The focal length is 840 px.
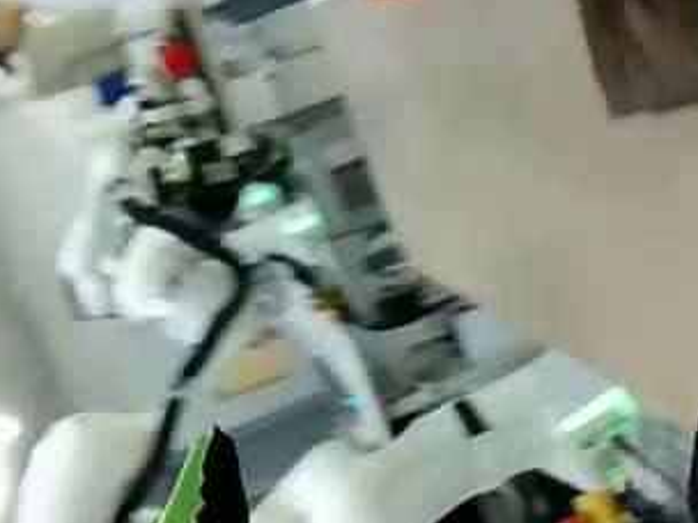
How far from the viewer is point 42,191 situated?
547.2 centimetres

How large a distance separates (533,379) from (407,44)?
438 mm

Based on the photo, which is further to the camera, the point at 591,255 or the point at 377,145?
the point at 377,145

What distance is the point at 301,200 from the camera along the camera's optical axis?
2.387 metres

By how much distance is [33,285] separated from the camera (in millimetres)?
5538

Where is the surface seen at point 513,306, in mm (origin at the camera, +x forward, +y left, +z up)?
(769, -153, -43)

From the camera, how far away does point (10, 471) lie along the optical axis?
13.269 ft

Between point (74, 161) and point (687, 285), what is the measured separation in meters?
5.511

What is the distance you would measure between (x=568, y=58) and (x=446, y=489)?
0.555 m

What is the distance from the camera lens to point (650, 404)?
0.576m

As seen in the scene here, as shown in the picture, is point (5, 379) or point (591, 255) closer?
point (591, 255)

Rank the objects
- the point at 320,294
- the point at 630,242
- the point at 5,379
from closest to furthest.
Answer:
the point at 630,242
the point at 320,294
the point at 5,379

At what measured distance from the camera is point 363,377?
8.224ft

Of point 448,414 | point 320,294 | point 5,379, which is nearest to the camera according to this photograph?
point 448,414

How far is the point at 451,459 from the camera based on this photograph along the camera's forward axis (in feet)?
2.965

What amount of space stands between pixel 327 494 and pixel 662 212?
54.2 cm

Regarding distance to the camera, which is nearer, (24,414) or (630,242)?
(630,242)

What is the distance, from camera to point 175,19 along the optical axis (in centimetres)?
229.1

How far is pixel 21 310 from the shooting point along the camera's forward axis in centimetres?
553.2

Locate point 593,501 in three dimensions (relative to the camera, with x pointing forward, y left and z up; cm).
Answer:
(101.6, -31.3, -30.9)

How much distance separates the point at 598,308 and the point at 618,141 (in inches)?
6.48

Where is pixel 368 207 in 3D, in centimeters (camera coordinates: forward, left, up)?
(236.7, -5.6, 15.2)

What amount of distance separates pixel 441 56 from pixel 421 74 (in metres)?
0.067
